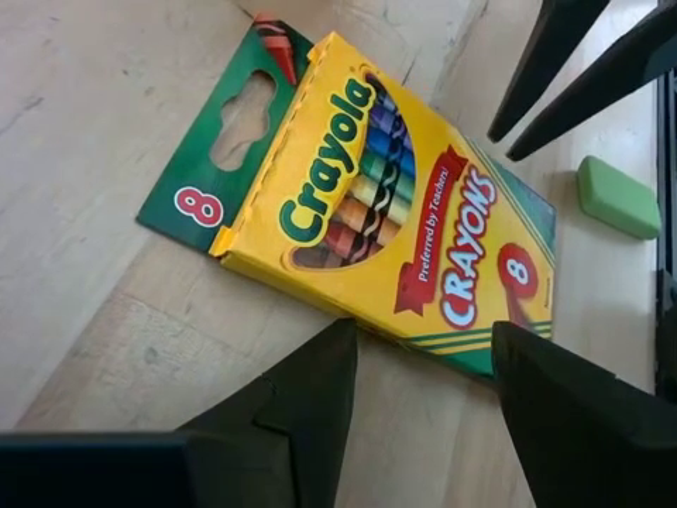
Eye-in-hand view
Please verify whether the lens is less than 20 centimetres from the surface at column 112, row 288. Write 1 for yes and 0 for no. -> 1
The surface at column 174, row 301 — depth? -> Around 9.5 centimetres.
Does the surface at column 632, row 151 fall at a range of less than 10 centimetres from the camera? Write 1 for yes and 0 for no. -> 0
Distance of the surface at column 220, row 82 from the lens? -> 11.3 centimetres from the camera.
How far off is the surface at column 110, row 215 from whoever took this picture? -> Depth: 9.4 centimetres.
